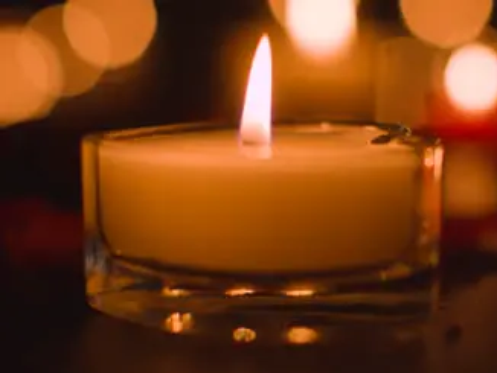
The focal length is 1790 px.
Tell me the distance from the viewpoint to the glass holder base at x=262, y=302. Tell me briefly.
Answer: Roughly 12.7 inches from the viewpoint.
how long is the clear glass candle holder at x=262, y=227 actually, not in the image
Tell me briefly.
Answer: 2.5 inches.
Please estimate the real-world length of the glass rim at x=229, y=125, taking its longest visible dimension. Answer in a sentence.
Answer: I'd put the glass rim at x=229, y=125 at 2.8 inches.
